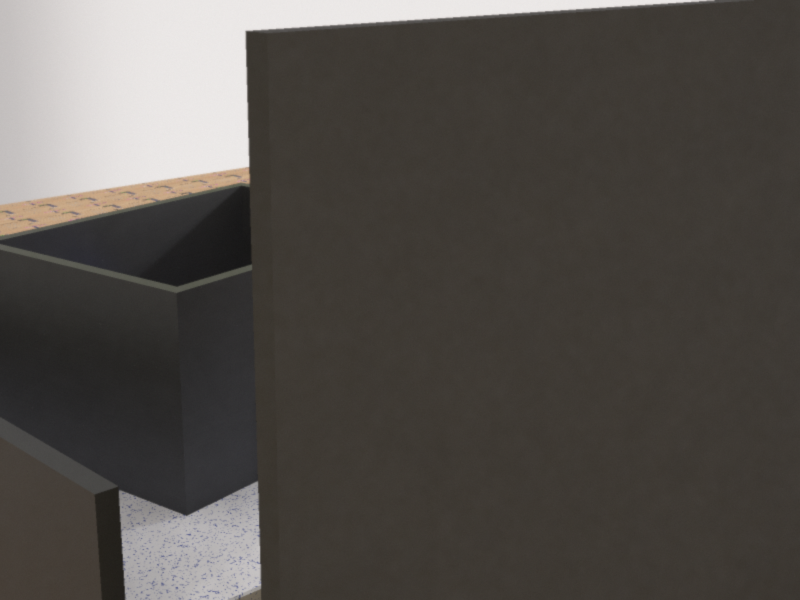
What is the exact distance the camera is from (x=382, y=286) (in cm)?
79.9

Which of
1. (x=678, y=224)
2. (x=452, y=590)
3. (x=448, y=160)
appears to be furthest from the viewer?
(x=678, y=224)

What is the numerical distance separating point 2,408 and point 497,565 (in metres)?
0.64

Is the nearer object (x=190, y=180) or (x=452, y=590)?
(x=452, y=590)

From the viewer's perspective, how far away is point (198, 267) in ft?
5.11

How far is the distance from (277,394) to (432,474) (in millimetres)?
162

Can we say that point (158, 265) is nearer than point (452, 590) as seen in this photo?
No

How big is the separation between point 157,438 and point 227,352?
104 millimetres

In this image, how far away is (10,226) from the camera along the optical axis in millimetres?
5616

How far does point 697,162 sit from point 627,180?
9.3cm

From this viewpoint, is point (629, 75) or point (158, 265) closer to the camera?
point (629, 75)

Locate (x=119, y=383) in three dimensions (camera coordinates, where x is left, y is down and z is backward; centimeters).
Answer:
(26.9, 8.0, -121.2)

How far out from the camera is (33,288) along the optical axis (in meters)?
1.26

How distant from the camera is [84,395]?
1.25m

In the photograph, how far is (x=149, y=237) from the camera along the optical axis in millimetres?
1484

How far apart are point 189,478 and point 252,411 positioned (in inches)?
3.80

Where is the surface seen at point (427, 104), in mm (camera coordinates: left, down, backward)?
(-17, -122, -792)

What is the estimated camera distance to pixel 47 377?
4.199 feet

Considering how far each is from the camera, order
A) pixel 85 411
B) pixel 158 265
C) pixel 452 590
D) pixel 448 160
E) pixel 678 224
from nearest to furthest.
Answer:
1. pixel 448 160
2. pixel 452 590
3. pixel 678 224
4. pixel 85 411
5. pixel 158 265

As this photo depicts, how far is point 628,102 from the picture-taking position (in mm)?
936

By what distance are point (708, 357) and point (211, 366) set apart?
0.45 metres

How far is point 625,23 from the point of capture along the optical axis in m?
0.91

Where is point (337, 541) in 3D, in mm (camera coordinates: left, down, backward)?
(41, 156, -820)
